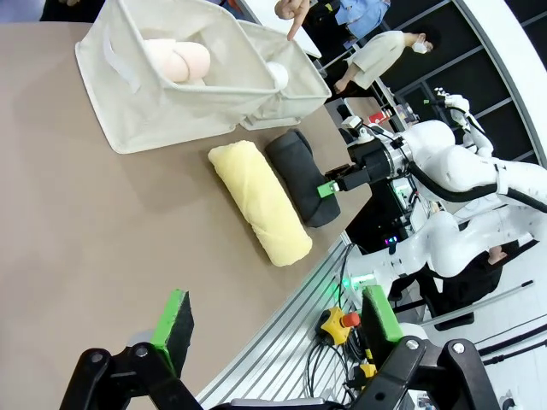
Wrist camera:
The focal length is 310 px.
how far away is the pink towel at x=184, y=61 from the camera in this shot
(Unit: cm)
46.2 centimetres
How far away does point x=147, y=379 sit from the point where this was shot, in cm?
8.1 centimetres
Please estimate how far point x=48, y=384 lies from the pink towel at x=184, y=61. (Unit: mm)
492 millimetres
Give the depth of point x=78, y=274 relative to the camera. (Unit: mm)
281 millimetres
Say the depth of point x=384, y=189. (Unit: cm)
189.8 centimetres
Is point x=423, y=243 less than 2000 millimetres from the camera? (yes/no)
yes
